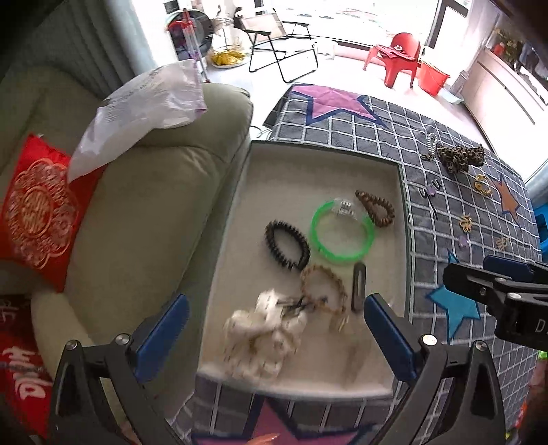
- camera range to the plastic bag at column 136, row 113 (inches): 14.9
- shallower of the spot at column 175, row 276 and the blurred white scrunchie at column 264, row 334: blurred white scrunchie at column 264, row 334
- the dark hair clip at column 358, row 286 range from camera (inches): 8.8
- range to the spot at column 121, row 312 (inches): 12.7
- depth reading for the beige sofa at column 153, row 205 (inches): 15.3
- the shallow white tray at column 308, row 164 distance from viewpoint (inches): 11.0
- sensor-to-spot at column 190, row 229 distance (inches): 16.6
